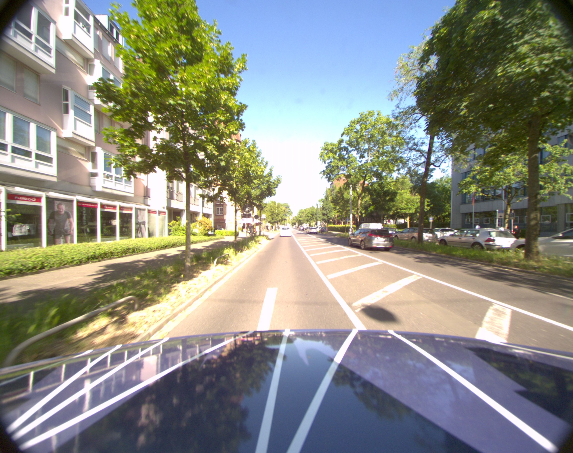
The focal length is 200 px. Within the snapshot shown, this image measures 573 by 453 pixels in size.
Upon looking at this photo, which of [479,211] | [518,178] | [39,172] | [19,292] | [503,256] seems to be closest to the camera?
[19,292]

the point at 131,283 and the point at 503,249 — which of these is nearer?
the point at 131,283

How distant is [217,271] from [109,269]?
12.3ft

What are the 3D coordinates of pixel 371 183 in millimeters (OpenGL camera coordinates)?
(10817, 5913, -26052)

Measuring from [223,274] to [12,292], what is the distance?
4.62m

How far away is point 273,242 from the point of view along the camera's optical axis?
2085 centimetres

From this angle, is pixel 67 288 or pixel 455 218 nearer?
pixel 67 288

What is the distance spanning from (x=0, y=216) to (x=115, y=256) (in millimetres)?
3157

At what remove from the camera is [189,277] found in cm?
571

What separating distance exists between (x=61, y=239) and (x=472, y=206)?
51.1 metres

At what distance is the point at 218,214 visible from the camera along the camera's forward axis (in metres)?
44.9

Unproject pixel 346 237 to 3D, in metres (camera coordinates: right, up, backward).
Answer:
(8.05, -1.20, -27.25)

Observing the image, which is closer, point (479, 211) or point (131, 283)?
point (131, 283)

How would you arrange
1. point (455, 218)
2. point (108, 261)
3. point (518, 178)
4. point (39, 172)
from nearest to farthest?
point (108, 261) < point (39, 172) < point (518, 178) < point (455, 218)

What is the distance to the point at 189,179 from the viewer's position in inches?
214

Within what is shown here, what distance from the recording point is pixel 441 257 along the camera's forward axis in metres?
10.5

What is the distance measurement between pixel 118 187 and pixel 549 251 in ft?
79.2

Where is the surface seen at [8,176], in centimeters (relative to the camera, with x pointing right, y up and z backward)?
(-1242, 232, -895)

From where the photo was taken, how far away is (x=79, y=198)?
39.1 feet

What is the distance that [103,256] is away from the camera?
7.66 m

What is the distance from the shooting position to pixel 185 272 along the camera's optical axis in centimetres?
570

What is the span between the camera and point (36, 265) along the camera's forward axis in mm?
5751

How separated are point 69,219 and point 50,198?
1.24m
